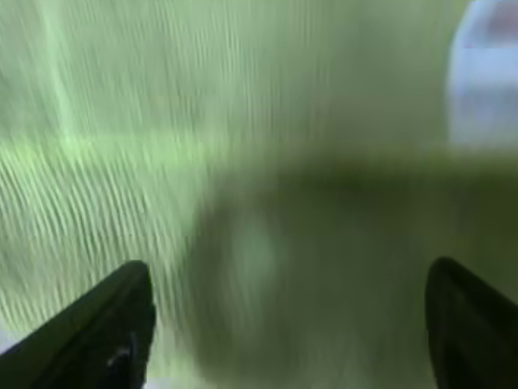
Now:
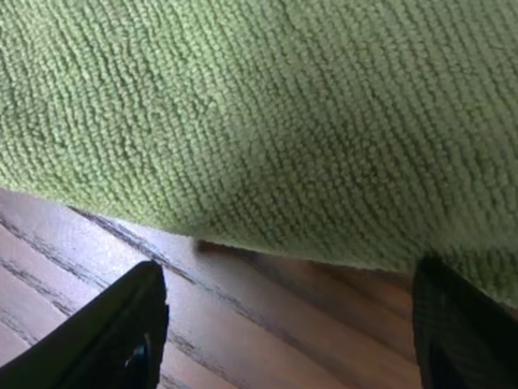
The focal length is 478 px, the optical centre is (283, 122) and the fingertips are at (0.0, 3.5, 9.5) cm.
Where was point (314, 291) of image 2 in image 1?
out of view
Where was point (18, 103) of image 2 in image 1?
[12, 263]
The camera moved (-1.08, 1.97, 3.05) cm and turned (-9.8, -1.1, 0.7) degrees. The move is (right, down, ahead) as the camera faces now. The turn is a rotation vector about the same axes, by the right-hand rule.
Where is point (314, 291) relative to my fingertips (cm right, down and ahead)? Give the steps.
Match in image 1: out of view, so can't triangulate
Estimated depth ≈ 10.8 cm
Right of the camera = (x - centre x) * depth / focal length = (314 - 283) * 10.8 / 478 = 0.7 cm
Down from the camera = (y - centre y) * depth / focal length = (291 - 122) * 10.8 / 478 = 3.8 cm
Offset = (right, down, depth) - fingertips = (0.7, 3.8, 10.8) - (0.0, 3.5, 9.5) = (0.7, 0.3, 1.3) cm
Would the fingertips close on that exact spot? maybe
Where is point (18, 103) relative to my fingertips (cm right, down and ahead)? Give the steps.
Match in image 1: (12, 263)
Lens distortion: small
Corrected for the turn = (12, 263) rotated by (9.8, 1.1, -0.7) degrees = (34, 180)
Disparity in y = 180 - 103 = 77 px
Pixels from centre = 180 - 122 = 58 px
Depth = (focal length * move down - pixels from centre * move ahead) / disparity = (478 * 1.97 - 58 * 3.05) / 77 = (941.66 - 176.9) / 77 = 764.76 / 77 = 9.9 cm
Right of the camera = (x - centre x) * depth / focal length = (18 - 283) * 9.9 / 478 = -5.5 cm
Down from the camera = (y - centre y) * depth / focal length = (103 - 122) * 9.9 / 478 = -0.4 cm
Offset = (right, down, depth) - fingertips = (-5.5, -0.4, 9.9) - (0.0, 3.5, 9.5) = (-5.5, -3.9, 0.4) cm
Would the fingertips close on that exact spot? no
